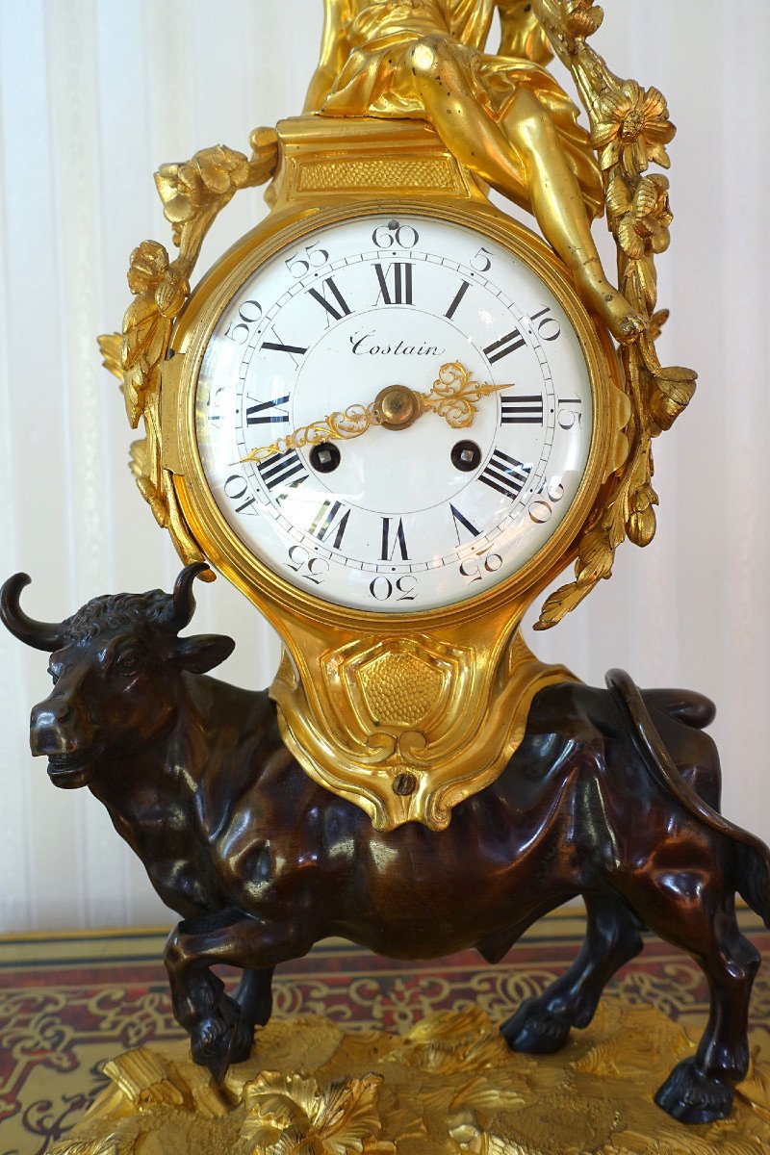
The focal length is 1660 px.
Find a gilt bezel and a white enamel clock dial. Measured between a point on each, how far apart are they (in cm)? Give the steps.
Gilt bezel: at (191, 456), depth ≈ 55.5 cm
White enamel clock dial: at (410, 474), depth ≈ 55.5 cm
Difference in the image plane ≈ 7.3 cm
Depth difference = 55.5 − 55.5 = 0.0 cm
Straight-line distance = √(difference in the image plane² + depth difference²) = √(7.3² + 0.0²) = 7.3 cm
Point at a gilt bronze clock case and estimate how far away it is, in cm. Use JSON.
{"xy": [357, 659], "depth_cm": 56.7}
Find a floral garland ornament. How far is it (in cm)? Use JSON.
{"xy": [168, 298], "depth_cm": 55.5}
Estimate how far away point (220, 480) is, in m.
0.556
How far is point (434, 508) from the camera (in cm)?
55.6
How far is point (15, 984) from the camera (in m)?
0.734
